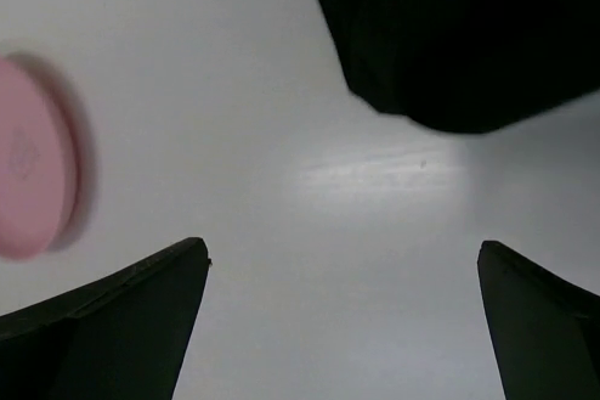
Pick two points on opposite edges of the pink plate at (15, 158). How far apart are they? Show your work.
True span ≈ 19.1 cm
Opposite edges: (19, 66), (19, 259)
Span in the image = 259 − 66 = 193 px
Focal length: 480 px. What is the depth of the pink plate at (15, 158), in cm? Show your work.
Distance from the camera = focal length × true span / span in the image = 480 × 19.1 / 193 = 47.5 cm
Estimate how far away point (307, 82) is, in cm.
33.4
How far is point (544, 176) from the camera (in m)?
0.279
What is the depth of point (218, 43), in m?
0.360
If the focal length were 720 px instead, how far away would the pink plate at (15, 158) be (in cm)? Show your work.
Distance from the camera = focal length × true span / span in the image = 720 × 19.1 / 193 = 71.3 cm
